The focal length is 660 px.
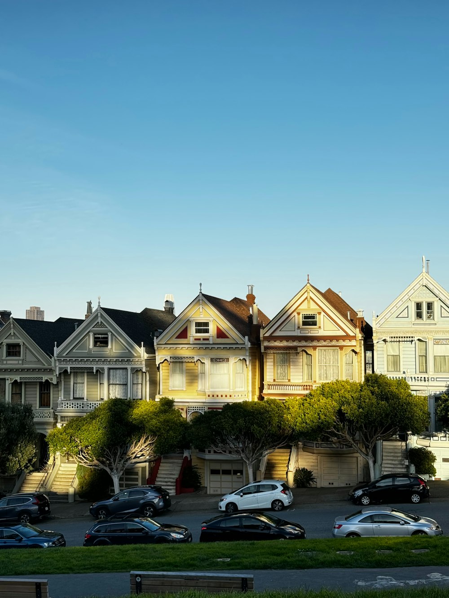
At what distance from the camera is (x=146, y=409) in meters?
42.1

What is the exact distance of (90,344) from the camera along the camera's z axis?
46.5m

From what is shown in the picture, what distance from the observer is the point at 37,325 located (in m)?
50.3

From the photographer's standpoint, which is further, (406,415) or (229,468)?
(229,468)

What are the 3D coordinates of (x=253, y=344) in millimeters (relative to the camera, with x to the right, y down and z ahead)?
(1985, 3109, 45500)

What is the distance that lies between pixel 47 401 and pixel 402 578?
34203 mm

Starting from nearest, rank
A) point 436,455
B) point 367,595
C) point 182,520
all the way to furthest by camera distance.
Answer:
point 367,595, point 182,520, point 436,455

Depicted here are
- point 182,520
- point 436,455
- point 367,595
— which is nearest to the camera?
point 367,595

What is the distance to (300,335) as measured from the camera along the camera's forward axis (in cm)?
4362

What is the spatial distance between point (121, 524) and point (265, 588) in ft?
38.1

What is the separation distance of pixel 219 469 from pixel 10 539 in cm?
1858

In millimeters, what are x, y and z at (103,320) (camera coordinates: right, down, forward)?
(-8463, 1502, 46250)

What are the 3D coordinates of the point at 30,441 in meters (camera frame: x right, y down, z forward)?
(-12.88, 9.44, 44.03)

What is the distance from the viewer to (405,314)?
42.5 meters

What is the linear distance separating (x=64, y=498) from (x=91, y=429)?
6.46m

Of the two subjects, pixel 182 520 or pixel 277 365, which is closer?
pixel 182 520

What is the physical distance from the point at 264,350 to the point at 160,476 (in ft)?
35.6

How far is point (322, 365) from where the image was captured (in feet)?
143

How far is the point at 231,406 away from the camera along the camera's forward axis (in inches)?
1599

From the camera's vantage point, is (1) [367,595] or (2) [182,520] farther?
(2) [182,520]

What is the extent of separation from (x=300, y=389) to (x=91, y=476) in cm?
1481

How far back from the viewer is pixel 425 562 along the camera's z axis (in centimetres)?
2070

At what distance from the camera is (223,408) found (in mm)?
41031
